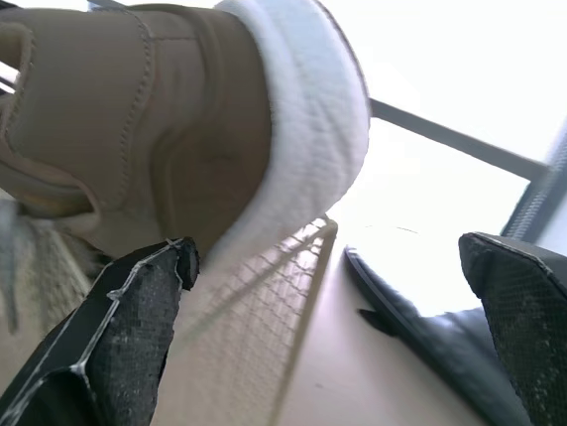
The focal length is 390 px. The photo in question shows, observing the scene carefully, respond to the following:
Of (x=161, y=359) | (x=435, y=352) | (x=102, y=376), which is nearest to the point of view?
(x=102, y=376)

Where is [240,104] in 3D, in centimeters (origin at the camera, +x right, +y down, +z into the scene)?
(-1.2, -3.0, 10.6)

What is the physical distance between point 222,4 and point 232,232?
67mm

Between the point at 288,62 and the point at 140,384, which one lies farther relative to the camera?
the point at 288,62

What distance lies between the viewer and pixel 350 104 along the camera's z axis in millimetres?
111

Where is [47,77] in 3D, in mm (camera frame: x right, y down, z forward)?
(-52, -30, 86)

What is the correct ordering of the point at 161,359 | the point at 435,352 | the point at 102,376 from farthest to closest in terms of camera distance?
the point at 435,352 > the point at 161,359 > the point at 102,376

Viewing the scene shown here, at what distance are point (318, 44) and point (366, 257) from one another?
448 mm

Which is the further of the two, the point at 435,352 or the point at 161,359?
the point at 435,352

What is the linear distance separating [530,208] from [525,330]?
0.580 m

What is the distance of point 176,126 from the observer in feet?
0.334

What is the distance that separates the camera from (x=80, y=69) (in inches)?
3.52

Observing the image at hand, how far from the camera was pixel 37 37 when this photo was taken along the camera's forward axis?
86 millimetres

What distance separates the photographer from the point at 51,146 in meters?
0.091

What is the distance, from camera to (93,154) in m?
0.096

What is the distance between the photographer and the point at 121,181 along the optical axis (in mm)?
101

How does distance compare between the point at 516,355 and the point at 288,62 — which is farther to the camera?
the point at 288,62

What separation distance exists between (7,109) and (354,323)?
41.1 centimetres

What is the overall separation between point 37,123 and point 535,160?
60.1 cm

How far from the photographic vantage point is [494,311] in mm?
87

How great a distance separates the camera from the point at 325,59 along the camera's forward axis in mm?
111

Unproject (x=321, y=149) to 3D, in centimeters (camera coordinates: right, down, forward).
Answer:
(1.1, -1.8, 11.2)
